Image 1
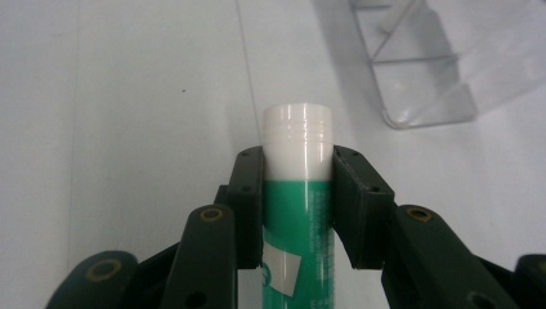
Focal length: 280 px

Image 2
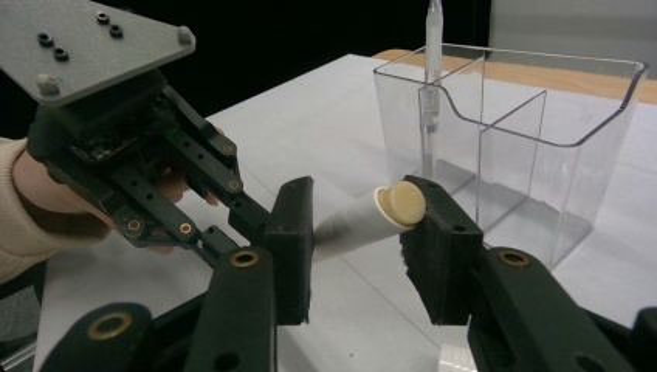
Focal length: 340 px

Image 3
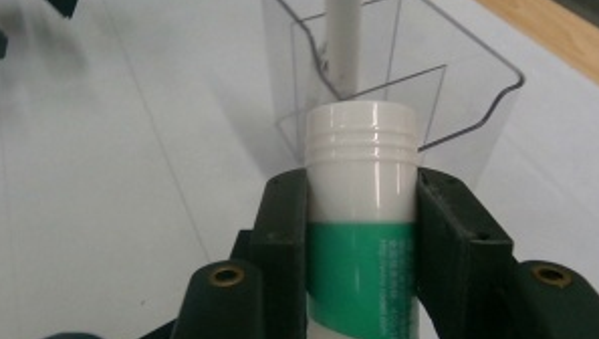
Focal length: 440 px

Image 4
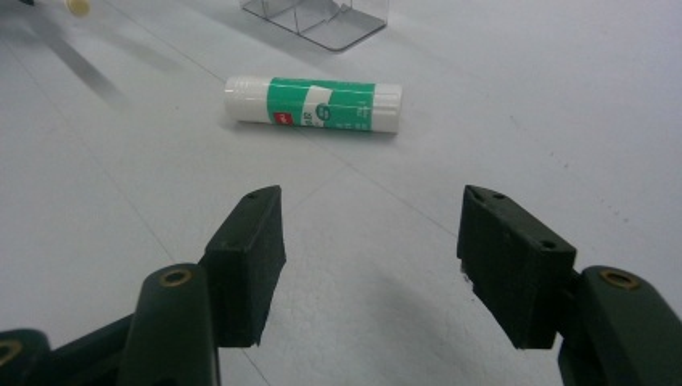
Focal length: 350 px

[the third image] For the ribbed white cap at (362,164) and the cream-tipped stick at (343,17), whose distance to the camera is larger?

The cream-tipped stick.

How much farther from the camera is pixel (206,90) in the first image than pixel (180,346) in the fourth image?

100 mm.

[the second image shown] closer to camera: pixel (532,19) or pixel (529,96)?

Pixel (529,96).

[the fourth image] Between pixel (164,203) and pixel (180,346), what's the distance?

Roughly 139 mm.

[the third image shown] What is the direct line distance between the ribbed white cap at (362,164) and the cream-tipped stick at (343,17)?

Roughly 74 mm.

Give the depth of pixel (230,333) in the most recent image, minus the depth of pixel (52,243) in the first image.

-50 mm.

